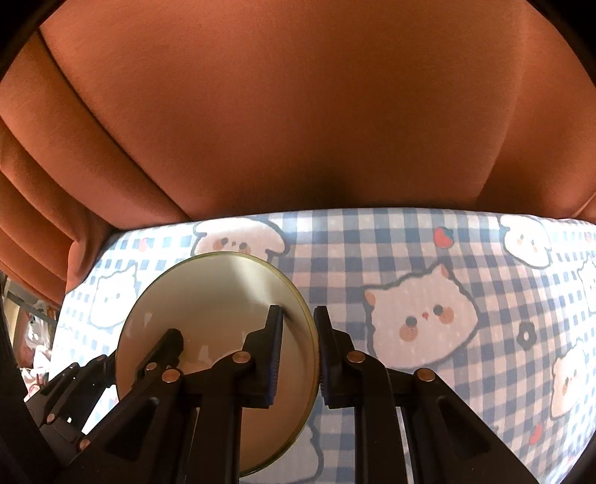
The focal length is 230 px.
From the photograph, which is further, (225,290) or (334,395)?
(225,290)

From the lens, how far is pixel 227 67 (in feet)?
0.340

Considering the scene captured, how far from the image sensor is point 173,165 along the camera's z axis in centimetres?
17.7

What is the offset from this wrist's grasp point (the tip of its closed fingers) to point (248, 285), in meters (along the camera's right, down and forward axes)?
(-0.029, -0.019, 0.004)

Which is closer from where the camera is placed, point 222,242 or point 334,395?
point 334,395

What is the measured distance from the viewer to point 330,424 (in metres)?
0.129

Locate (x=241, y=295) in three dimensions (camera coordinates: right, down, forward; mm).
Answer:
(-34, 25, 138)

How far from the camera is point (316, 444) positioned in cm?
12.2

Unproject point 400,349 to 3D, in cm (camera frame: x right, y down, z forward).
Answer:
(7.9, 7.1, 14.9)

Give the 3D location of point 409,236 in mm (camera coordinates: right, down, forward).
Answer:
(107, -18, 196)

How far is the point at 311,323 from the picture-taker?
0.317ft

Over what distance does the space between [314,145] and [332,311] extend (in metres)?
0.131

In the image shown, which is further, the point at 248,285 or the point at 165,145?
the point at 165,145

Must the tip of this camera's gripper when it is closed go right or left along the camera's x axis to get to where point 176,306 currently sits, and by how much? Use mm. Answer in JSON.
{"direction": "left", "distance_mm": 82}

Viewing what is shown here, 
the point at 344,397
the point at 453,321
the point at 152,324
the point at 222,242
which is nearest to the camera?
the point at 344,397

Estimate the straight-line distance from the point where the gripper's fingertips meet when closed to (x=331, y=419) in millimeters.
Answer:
84

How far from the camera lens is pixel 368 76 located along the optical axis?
10.7cm

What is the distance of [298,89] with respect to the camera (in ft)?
0.395

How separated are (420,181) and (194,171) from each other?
0.211 m

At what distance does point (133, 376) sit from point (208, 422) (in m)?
0.098

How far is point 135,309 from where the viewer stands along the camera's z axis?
0.393 ft

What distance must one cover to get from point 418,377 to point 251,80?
179mm

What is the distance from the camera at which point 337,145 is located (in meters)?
0.162

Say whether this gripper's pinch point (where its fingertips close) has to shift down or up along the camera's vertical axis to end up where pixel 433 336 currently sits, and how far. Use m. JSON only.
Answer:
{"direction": "down", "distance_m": 0.027}

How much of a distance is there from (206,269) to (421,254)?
178mm

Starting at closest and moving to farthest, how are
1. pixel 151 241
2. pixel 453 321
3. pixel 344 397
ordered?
pixel 344 397, pixel 453 321, pixel 151 241

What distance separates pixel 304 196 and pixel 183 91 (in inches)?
5.74
